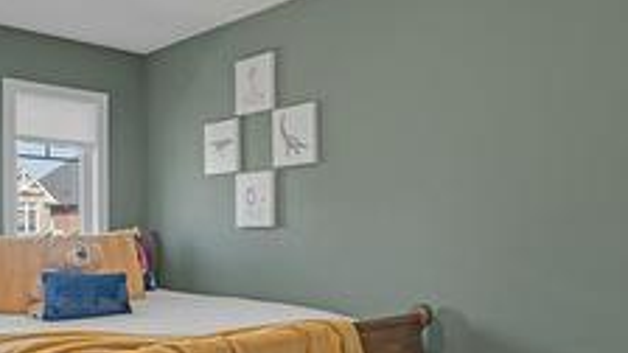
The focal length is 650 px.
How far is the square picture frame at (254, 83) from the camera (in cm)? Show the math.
Opposite edges: (254, 54), (255, 113)
Real span ≈ 33.0 cm
Span in pixels = √((255 - 254)² + (113 - 54)²) = 59 px
Depth = focal length × real span / span in pixels = 650 × 33.0 / 59 = 363.6 cm
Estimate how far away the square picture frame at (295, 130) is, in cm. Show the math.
Opposite edges: (295, 103), (295, 167)
Real span ≈ 33.6 cm
Span in pixels = 167 - 103 = 64 px
Depth = focal length × real span / span in pixels = 650 × 33.6 / 64 = 341.2 cm
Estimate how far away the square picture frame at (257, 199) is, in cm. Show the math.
Opposite edges: (255, 170), (255, 229)
Real span ≈ 32.5 cm
Span in pixels = 229 - 170 = 59 px
Depth = focal length × real span / span in pixels = 650 × 32.5 / 59 = 358.1 cm
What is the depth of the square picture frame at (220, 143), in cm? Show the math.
Opposite edges: (222, 119), (222, 174)
Real span ≈ 32.9 cm
Span in pixels = 174 - 119 = 55 px
Depth = focal length × real span / span in pixels = 650 × 32.9 / 55 = 388.8 cm
